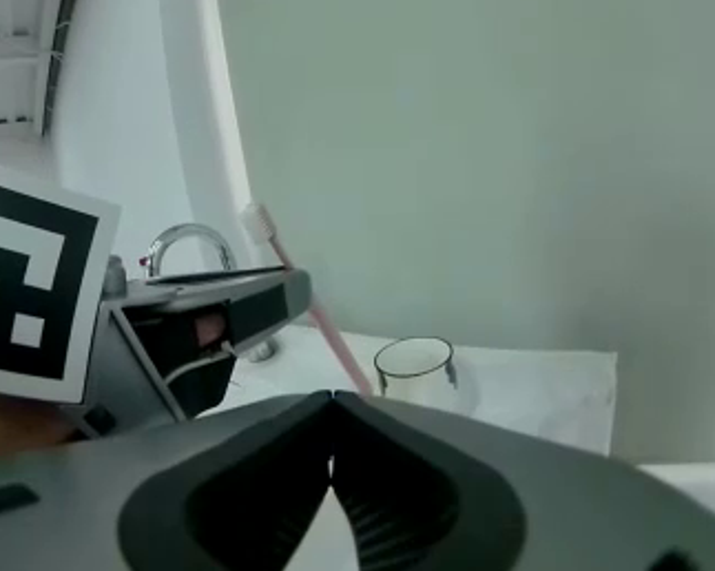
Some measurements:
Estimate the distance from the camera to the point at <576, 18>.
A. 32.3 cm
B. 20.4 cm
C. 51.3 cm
A.
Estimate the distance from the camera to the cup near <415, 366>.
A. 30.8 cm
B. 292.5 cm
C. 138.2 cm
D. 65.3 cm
A.
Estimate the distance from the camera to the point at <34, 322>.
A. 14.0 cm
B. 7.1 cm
B.
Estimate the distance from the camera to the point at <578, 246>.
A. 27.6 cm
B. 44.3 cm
B.
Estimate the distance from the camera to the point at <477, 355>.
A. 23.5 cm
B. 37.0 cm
B.
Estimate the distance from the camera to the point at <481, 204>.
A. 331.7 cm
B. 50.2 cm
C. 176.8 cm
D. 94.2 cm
B.
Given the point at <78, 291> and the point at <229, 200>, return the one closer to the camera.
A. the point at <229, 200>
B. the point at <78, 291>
B.
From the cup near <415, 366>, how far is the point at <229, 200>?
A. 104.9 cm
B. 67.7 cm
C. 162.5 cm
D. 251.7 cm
B.
